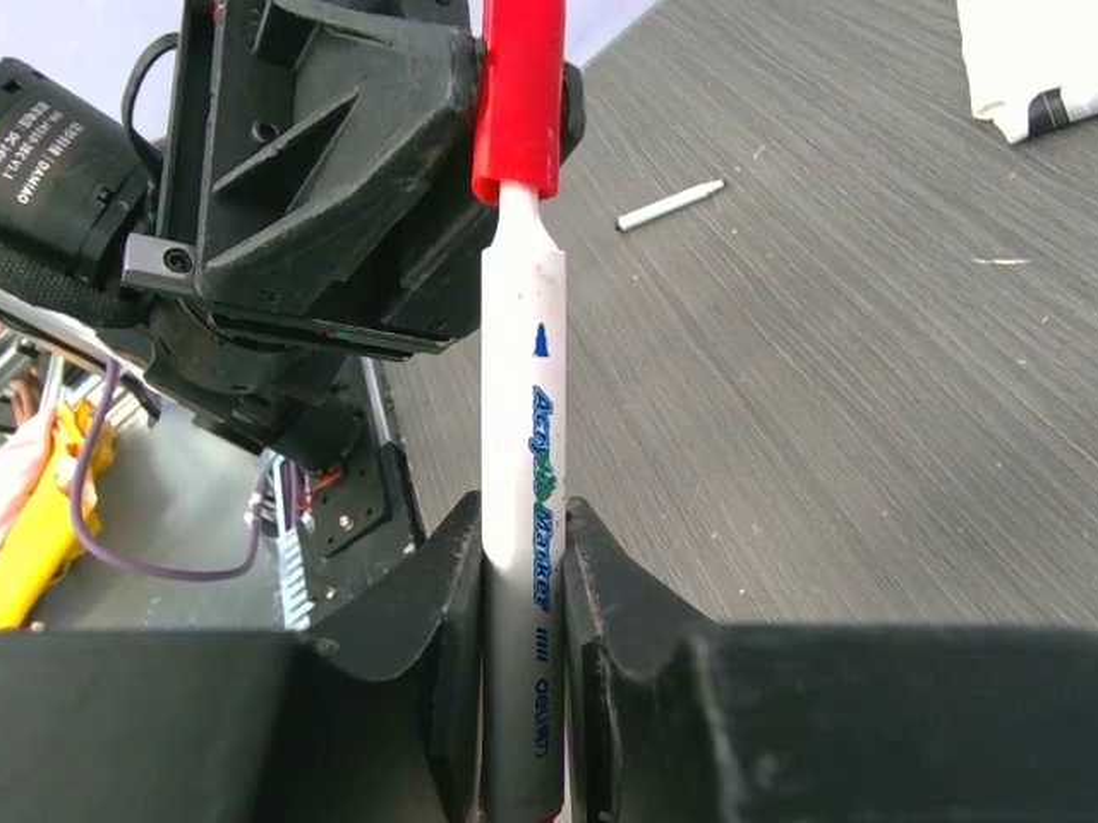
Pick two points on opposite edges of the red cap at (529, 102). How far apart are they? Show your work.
True size ≈ 1.1 cm
Edges: (480, 99), (561, 105)
Apparent size = √((561 − 480)² + (105 − 99)²) = 81 px
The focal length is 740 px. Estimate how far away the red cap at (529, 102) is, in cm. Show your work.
Depth = focal length × true size / apparent size = 740 × 1.1 / 81 = 10.0 cm
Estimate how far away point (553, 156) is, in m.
0.106
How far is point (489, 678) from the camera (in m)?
0.108
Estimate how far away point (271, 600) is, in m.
0.574
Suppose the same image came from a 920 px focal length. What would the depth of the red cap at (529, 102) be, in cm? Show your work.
Depth = focal length × true size / apparent size = 920 × 1.1 / 81 = 12.5 cm
